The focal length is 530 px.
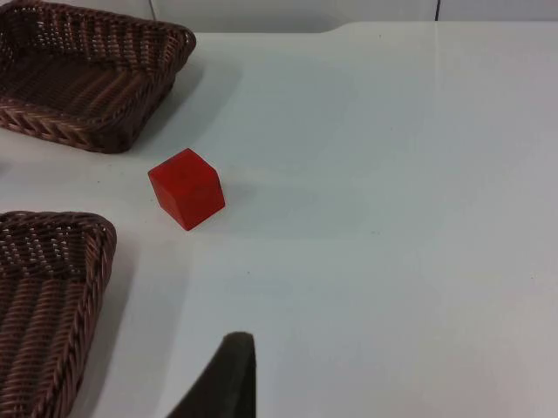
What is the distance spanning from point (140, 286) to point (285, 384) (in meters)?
0.160

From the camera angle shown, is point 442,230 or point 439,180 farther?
point 439,180

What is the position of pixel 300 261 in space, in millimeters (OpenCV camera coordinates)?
(20, 34, 476)

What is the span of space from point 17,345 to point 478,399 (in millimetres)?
355

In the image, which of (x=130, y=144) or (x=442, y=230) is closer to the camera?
(x=442, y=230)

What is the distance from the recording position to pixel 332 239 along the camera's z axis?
0.490 m

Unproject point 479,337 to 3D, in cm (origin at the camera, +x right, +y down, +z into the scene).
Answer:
(15.6, 8.8, 41.5)

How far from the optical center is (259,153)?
57.5cm

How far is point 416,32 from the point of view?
2.308 feet

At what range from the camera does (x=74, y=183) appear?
568 mm

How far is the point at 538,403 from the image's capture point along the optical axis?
14.89 inches

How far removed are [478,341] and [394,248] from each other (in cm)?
10.7

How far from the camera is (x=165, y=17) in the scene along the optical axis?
0.771 metres

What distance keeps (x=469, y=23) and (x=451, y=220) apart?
0.353 metres

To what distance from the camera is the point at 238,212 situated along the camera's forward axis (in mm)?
522

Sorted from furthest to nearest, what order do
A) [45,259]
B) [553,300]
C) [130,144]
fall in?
[130,144]
[45,259]
[553,300]

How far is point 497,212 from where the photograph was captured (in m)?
0.495

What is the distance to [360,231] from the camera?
0.493 m

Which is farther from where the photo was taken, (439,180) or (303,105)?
(303,105)

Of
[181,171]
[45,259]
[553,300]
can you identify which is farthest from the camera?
[181,171]

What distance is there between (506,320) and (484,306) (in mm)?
19

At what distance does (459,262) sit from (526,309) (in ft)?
0.210

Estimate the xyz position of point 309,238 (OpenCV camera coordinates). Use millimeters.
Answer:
(30, 13, 492)
